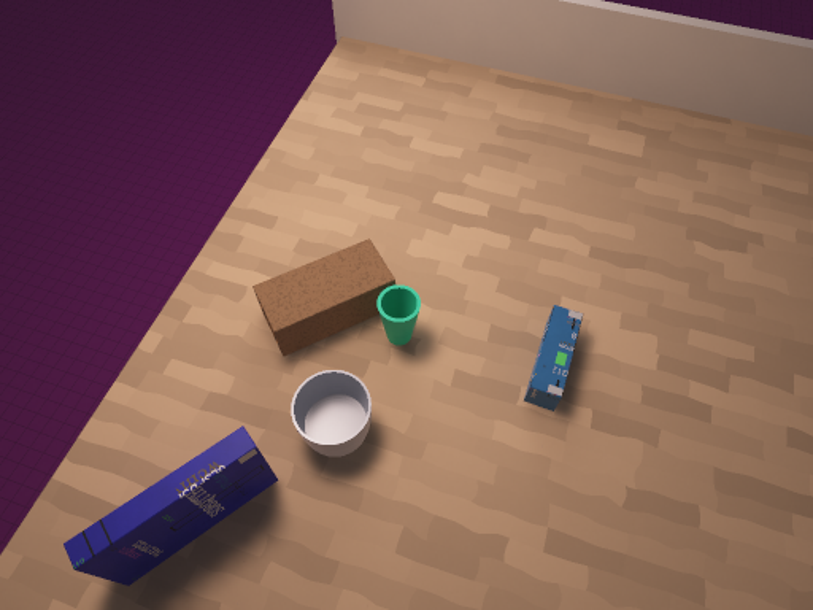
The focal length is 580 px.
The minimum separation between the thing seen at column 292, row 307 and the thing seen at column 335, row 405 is 2.6 in.
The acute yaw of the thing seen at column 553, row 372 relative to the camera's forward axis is 20 degrees.
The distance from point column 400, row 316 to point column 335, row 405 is 5.1 in.
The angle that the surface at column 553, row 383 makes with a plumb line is 89 degrees.
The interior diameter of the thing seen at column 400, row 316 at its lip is 1.6 in.
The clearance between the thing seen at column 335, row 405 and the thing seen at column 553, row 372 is 6.7 in.
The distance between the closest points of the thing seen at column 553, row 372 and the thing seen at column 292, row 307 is 7.0 in.
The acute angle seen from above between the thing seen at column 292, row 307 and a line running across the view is 28 degrees.
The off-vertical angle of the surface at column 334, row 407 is 90 degrees.
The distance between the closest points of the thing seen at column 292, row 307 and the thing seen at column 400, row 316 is 0.5 in.
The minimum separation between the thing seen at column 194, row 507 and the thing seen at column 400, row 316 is 7.2 in.
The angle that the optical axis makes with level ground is 58 degrees.
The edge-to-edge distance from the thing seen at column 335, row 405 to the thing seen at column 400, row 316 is 2.7 in.
